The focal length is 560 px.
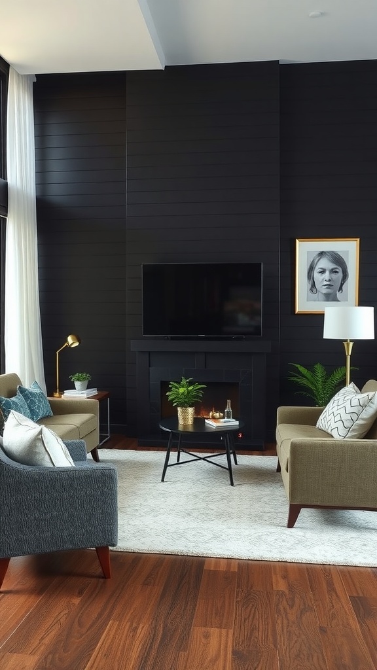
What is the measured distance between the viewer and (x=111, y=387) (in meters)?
6.20

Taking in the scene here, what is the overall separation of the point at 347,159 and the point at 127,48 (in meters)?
2.44

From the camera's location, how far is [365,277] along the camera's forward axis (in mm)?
5766

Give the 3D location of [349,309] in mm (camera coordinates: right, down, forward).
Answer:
(1271, -199, 4426)

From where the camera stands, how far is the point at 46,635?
2305 millimetres

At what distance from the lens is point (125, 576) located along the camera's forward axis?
2848 mm

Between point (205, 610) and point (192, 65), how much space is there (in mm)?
5121

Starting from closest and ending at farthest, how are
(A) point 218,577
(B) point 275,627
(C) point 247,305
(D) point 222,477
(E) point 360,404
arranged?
(B) point 275,627, (A) point 218,577, (E) point 360,404, (D) point 222,477, (C) point 247,305

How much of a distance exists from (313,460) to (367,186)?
11.5 ft

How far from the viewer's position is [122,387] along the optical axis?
6.20m

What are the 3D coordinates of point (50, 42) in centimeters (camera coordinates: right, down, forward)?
(-120, -256, 489)

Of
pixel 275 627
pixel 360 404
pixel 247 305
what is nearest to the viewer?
pixel 275 627

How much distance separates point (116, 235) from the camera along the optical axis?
614cm

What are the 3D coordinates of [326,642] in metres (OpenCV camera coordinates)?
(0.56, 1.24, 2.26)

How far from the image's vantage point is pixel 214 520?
3.54 m

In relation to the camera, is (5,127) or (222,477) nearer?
(222,477)

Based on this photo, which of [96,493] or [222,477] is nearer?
[96,493]

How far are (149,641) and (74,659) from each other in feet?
0.99

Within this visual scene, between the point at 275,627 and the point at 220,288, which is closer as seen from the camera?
the point at 275,627

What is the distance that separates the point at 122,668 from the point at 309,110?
540 centimetres

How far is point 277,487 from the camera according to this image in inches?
167

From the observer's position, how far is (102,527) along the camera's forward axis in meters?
2.75

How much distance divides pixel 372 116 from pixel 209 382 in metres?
3.19
